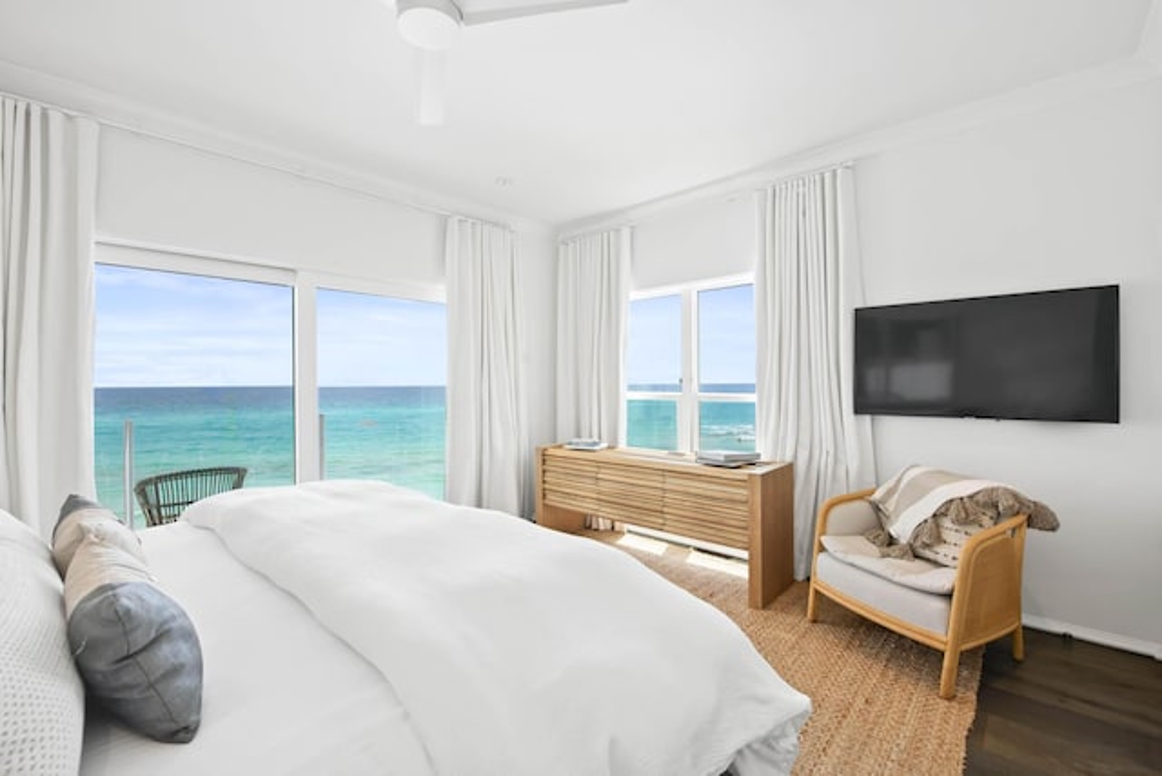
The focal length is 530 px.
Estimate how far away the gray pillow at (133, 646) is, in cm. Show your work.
Edges: (72, 553), (194, 738)
Real size ≈ 37.4 cm
Apparent size = sqrt((194 - 72)^2 + (738 - 553)^2) = 222 px
Distance from the camera = focal length * real size / apparent size = 530 * 37.4 / 222 = 89.3 cm
